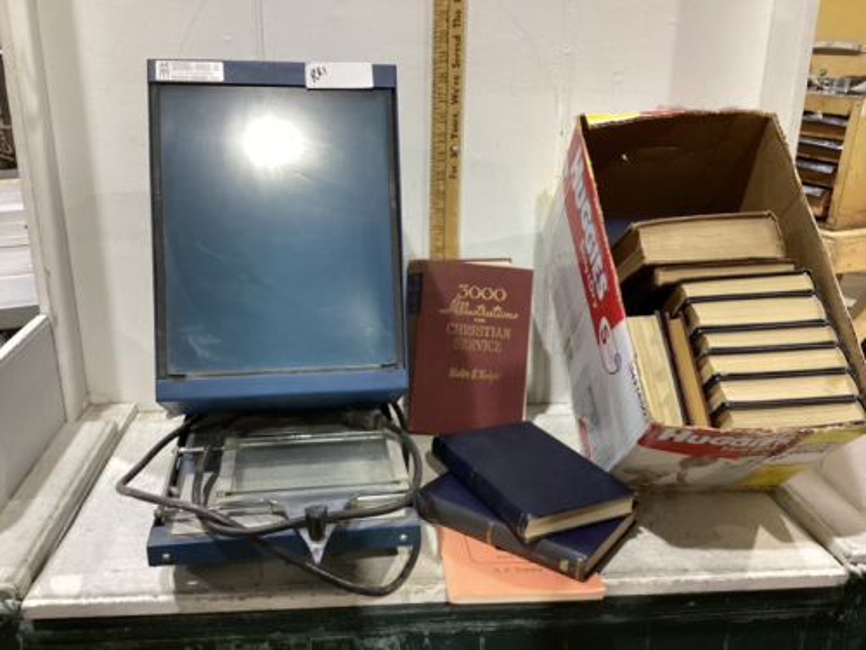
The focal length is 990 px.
the black power cord/the red hardcover book located at [466, 345] closer to camera: The black power cord.
3D distance between the blue metal housing located at [258, 293] and the red hardcover book located at [466, 345]: 349 mm.
the blue metal housing max extent: 411 mm.
the red hardcover book located at [466, 345] real width: 166 mm.
width across the blue metal housing: 291 mm.
the blue metal housing range from camera: 1158 mm.
